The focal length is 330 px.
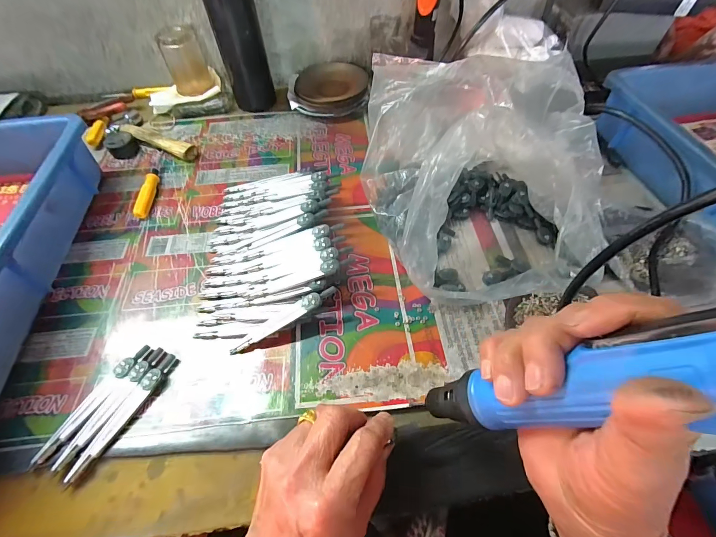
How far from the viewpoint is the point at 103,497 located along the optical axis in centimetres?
25.3

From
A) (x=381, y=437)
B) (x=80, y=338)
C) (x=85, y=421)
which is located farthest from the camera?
(x=80, y=338)

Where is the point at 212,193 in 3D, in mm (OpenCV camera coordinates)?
(-191, -98, 439)

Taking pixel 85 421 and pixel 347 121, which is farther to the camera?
pixel 347 121

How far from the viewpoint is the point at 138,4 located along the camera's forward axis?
0.480 metres

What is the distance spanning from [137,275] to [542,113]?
495 mm

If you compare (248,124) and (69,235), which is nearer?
(69,235)

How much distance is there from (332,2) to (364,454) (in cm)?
60.8

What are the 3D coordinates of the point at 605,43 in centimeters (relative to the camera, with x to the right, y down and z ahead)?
(37.6, -34.2, 50.8)

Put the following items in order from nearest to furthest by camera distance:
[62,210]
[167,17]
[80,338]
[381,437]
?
[381,437] < [80,338] < [62,210] < [167,17]

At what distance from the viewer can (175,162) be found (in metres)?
0.469

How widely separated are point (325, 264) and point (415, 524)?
65.0cm

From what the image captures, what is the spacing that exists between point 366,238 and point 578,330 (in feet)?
0.864

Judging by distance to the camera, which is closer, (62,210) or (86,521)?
(86,521)

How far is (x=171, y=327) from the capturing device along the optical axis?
1.078 ft

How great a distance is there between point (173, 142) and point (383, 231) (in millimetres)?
330

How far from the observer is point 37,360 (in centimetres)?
31.0

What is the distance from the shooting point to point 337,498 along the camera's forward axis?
0.180 meters

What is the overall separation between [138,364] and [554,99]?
0.524m

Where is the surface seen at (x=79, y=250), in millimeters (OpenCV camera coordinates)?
(-325, -21, 391)

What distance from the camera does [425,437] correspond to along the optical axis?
260 millimetres

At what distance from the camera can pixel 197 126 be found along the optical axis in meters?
0.523

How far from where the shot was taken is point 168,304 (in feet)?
1.134
